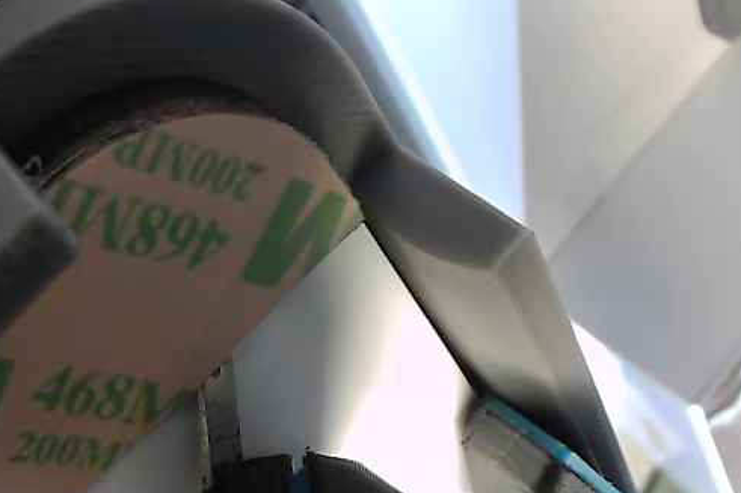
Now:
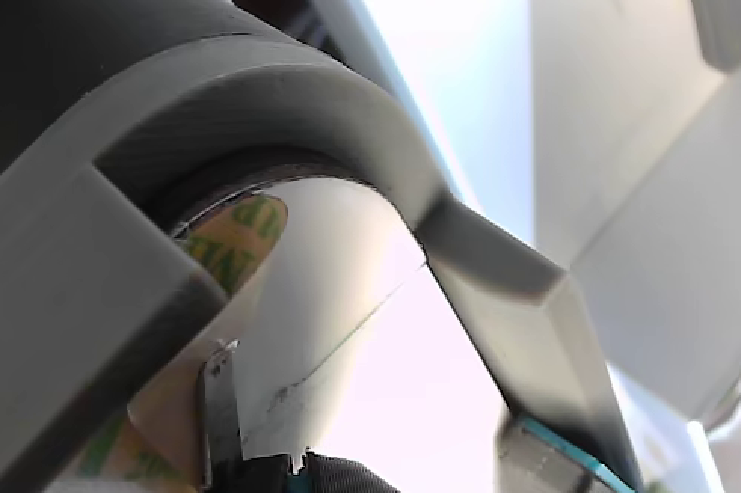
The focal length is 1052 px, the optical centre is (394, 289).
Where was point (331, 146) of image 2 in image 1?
[241, 80]
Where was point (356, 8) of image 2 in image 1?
out of view
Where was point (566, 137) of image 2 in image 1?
[557, 104]
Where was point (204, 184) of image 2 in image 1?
[86, 121]
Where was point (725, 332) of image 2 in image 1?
[727, 311]
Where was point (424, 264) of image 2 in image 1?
[362, 221]
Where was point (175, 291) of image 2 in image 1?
[12, 237]
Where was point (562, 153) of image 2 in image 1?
[553, 120]
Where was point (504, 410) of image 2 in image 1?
[466, 390]
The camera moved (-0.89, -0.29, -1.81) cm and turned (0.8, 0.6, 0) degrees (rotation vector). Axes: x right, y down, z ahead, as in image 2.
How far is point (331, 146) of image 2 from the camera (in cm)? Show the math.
Same point in image 1: (241, 80)
Lens distortion: small
Corrected for the turn = (241, 80) rotated by (-0.8, -0.6, 0) degrees = (230, 95)
Disparity in x = 230 − 331 = -101 px
Pixels from centre = 230 − 394 = -164 px
Depth = (focal length × move right − pixels from centre × move ahead) / disparity = (1052 × (-0.89) − (-164) × (-1.81)) / (-101) = (-936.28 − 296.84) / (-101) = -1233.12 / (-101) = 12.2 cm
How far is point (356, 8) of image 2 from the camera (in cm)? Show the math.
Same point in image 1: out of view, so can't triangulate
Depth by eye ≈ 25.0 cm
